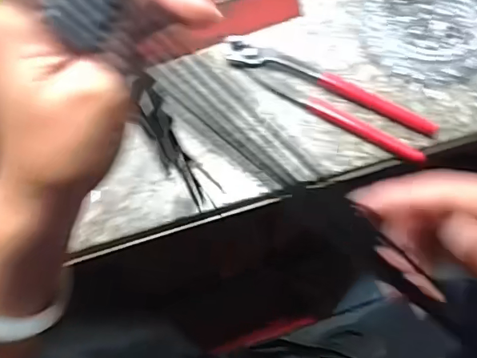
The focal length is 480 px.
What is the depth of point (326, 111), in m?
0.420
